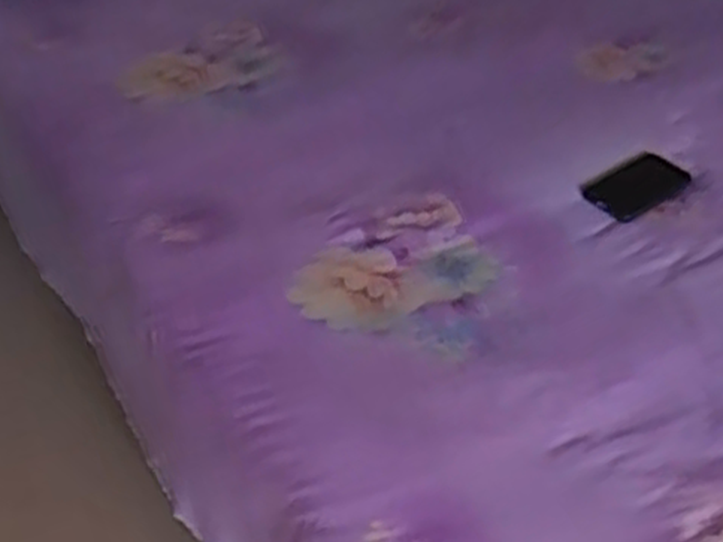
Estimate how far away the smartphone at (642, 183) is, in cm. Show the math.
Opposite edges: (596, 207), (678, 165)
Physical size across the view: about 12.6 cm
Size in pixels = sqrt((678 - 596)^2 + (207 - 165)^2) = 92 px
Focal length: about 950 px
Distance = focal length * physical size / size in pixels = 950 * 12.6 / 92 = 130.1 cm
